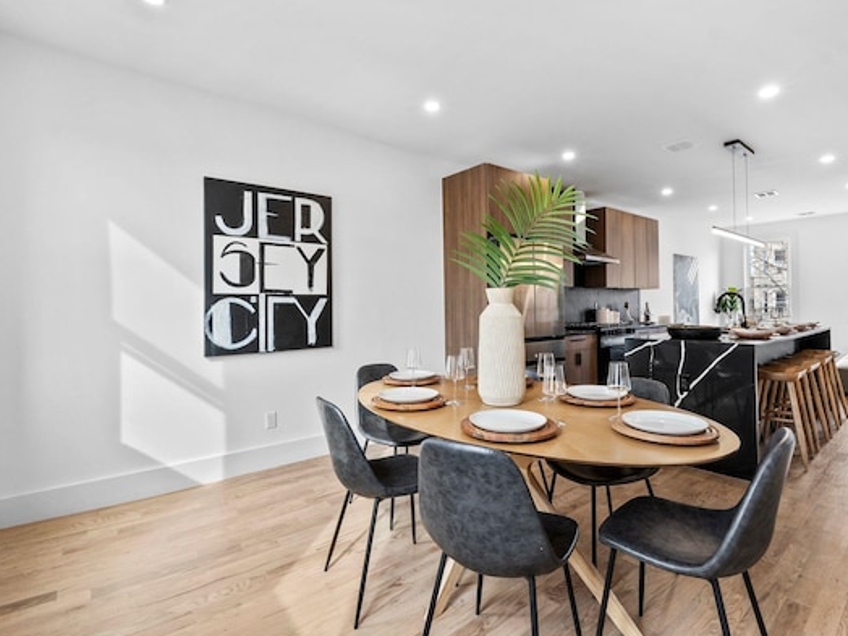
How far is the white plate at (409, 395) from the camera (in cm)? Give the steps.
Edge pixels: (378, 395), (439, 395)
Actual span ≈ 27.2 cm
Span in pixels = 439 − 378 = 61 px
Focal length ≈ 460 px
Depth = focal length × actual span ÷ span in pixels = 460 × 27.2 ÷ 61 = 205.1 cm
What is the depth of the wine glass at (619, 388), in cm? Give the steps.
Edge pixels: (613, 361), (620, 415)
Actual span ≈ 20.1 cm
Span in pixels = √((620 − 613)² + (415 − 361)²) = 54 px
Depth = focal length × actual span ÷ span in pixels = 460 × 20.1 ÷ 54 = 171.2 cm
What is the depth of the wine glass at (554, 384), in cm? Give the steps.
Edge pixels: (554, 366), (554, 400)
Actual span ≈ 13.8 cm
Span in pixels = 400 − 366 = 34 px
Depth = focal length × actual span ÷ span in pixels = 460 × 13.8 ÷ 34 = 186.7 cm
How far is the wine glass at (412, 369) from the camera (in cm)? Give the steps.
Edge pixels: (409, 348), (416, 385)
Actual span ≈ 19.0 cm
Span in pixels = √((416 − 409)² + (385 − 348)²) = 38 px
Depth = focal length × actual span ÷ span in pixels = 460 × 19.0 ÷ 38 = 230.0 cm
